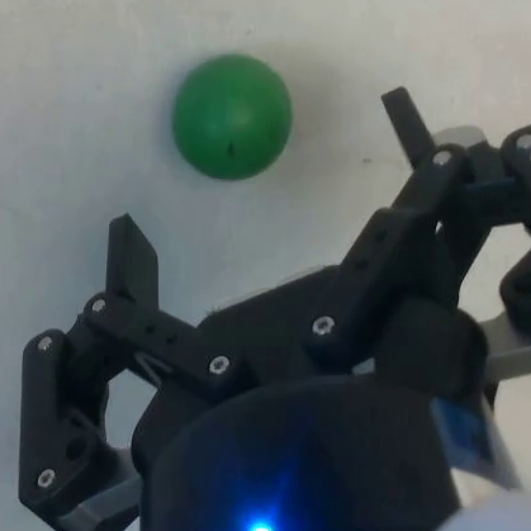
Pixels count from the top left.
Let's figure out how wide the green ball is. Use cm. Roughly 4.1 cm
